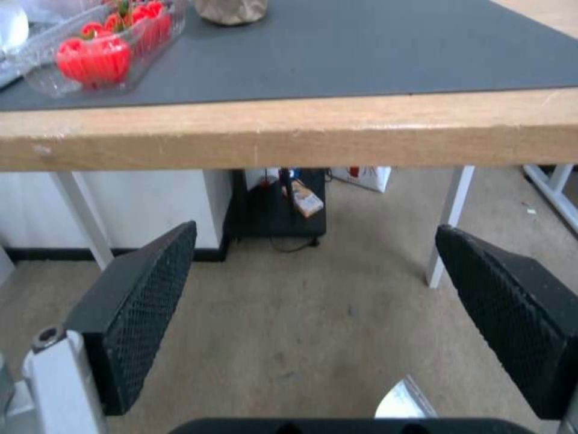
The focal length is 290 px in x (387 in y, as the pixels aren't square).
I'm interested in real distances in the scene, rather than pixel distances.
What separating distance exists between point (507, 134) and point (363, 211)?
3.820 feet

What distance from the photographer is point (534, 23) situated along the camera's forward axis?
256mm

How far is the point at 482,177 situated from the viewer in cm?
141.3

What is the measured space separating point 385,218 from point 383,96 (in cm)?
113.1

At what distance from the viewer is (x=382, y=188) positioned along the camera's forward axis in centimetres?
137.4

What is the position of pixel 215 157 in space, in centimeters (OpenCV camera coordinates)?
(-4.5, -2.8, 17.5)

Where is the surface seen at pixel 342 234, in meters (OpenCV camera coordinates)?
(0.215, 0.048, 1.203)

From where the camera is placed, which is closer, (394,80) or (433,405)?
(394,80)

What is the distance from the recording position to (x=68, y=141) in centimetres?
18.7

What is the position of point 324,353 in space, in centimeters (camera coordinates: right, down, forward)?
(10.2, 30.3, 87.4)

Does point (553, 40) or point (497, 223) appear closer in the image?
point (553, 40)

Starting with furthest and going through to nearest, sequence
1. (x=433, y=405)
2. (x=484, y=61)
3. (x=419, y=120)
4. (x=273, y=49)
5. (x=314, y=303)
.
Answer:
(x=314, y=303)
(x=433, y=405)
(x=273, y=49)
(x=484, y=61)
(x=419, y=120)

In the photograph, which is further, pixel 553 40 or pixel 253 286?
pixel 253 286

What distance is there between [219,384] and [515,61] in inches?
33.41

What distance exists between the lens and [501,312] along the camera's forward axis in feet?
0.28

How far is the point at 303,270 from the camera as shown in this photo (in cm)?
108.8

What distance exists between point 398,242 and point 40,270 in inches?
56.90

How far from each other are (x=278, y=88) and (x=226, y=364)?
79.3cm

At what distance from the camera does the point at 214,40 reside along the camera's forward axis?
1.029ft

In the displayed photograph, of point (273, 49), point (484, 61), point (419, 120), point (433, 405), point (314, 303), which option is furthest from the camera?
point (314, 303)

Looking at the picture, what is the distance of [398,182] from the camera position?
142.2 cm

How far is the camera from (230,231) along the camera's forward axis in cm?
115.0

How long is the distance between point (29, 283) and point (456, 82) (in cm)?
149.3
